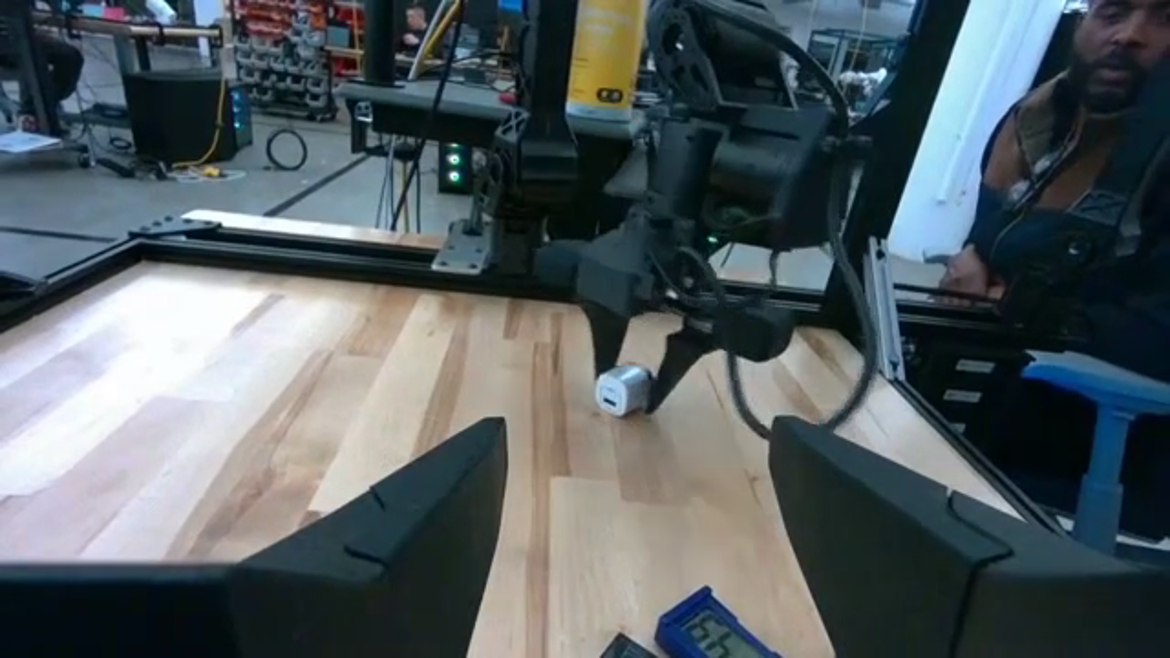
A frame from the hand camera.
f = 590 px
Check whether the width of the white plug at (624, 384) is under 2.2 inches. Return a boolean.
true
